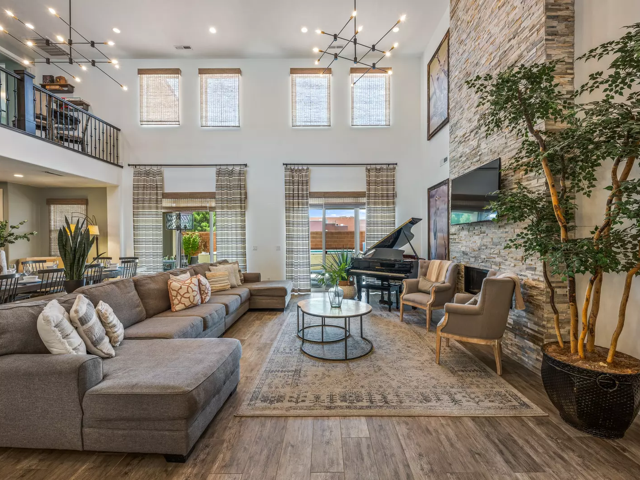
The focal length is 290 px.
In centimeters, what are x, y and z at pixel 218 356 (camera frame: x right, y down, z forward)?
(-77, 88, 221)

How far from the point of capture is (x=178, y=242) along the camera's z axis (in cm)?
643

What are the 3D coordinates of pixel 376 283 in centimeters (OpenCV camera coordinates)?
(119, 90, 589)

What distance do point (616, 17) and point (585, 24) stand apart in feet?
1.02

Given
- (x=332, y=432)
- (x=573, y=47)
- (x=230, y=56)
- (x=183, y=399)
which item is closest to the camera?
(x=183, y=399)

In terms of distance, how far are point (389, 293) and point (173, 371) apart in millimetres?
3930

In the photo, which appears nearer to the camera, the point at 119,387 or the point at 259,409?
the point at 119,387

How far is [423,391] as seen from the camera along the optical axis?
97.6 inches

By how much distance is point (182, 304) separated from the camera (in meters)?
3.71

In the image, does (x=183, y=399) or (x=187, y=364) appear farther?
(x=187, y=364)

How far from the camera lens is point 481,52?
12.2 feet

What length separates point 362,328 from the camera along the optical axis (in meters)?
4.17

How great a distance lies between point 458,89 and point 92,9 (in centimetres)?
662

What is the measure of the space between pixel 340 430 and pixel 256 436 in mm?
585

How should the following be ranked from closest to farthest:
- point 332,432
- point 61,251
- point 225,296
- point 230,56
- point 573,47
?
1. point 332,432
2. point 573,47
3. point 61,251
4. point 225,296
5. point 230,56

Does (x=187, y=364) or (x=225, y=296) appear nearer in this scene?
(x=187, y=364)

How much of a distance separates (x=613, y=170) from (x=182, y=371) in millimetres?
3148

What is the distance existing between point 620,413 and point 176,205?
7673 millimetres

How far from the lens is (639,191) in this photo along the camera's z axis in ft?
5.83

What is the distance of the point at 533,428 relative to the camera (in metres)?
2.01

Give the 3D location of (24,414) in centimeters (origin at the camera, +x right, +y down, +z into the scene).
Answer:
(-176, 104, 177)

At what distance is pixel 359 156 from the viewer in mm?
6754

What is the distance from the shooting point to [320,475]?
1.65 metres
